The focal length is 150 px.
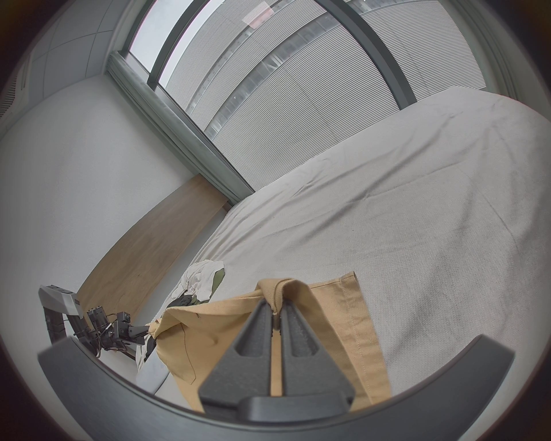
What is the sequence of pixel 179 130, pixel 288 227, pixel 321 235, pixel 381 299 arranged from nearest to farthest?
pixel 381 299, pixel 321 235, pixel 288 227, pixel 179 130

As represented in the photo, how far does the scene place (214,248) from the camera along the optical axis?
793 mm

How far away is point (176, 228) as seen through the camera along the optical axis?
3.258ft

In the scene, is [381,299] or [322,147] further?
[322,147]

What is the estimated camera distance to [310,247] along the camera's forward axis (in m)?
0.313

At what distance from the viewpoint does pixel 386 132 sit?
46.3 centimetres

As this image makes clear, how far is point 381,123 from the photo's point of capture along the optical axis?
1.839ft

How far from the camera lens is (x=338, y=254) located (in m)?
0.248

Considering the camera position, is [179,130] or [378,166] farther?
[179,130]

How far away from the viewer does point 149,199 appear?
93.6cm

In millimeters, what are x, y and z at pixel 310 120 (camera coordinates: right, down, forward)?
(241, -682, 877)

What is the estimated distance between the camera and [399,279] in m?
0.146

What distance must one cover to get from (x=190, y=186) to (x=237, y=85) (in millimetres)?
917

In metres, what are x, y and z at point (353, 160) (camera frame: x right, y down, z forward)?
(0.279, -0.218, 0.475)

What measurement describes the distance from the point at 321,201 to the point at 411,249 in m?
0.281

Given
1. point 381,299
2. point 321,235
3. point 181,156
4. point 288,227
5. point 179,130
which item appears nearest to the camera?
point 381,299

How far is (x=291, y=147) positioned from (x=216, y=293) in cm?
103.7

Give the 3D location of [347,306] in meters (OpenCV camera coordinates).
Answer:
(0.093, 0.109, 0.165)

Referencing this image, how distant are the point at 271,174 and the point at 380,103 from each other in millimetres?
958

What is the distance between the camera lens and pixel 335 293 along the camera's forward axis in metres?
0.190

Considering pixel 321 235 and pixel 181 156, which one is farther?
pixel 181 156

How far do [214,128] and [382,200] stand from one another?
143.3 centimetres

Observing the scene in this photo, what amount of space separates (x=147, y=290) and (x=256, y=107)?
145.1 cm
